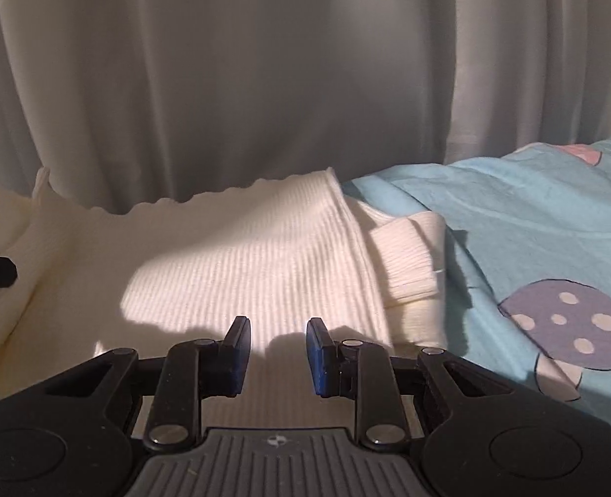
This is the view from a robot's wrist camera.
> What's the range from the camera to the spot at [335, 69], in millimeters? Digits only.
386
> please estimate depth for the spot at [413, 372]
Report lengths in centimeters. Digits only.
8.8
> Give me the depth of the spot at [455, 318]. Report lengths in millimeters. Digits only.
204
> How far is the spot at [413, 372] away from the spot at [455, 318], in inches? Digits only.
5.2
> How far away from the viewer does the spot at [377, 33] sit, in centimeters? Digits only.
36.3
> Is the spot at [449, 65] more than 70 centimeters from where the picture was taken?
No.
